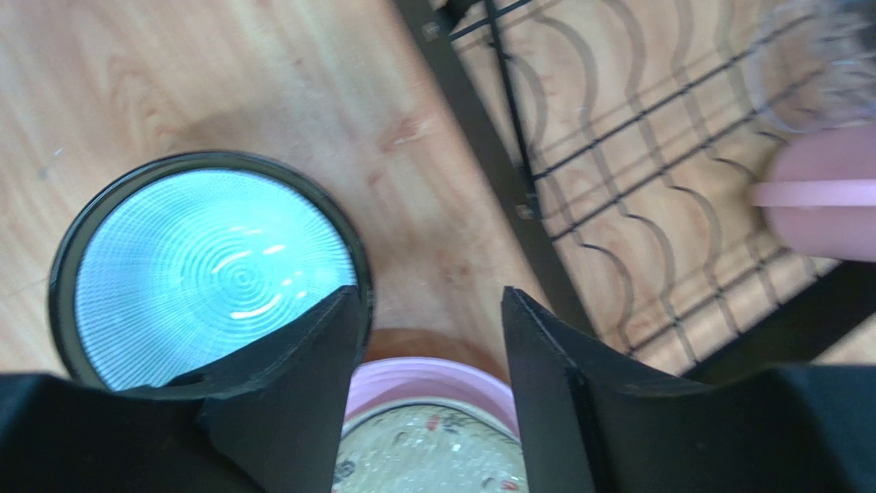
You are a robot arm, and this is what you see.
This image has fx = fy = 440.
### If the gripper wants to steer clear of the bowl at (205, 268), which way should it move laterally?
right

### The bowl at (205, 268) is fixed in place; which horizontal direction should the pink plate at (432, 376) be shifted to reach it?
left

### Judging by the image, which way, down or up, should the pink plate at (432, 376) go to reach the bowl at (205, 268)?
up

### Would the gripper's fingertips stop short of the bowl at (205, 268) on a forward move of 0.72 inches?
yes

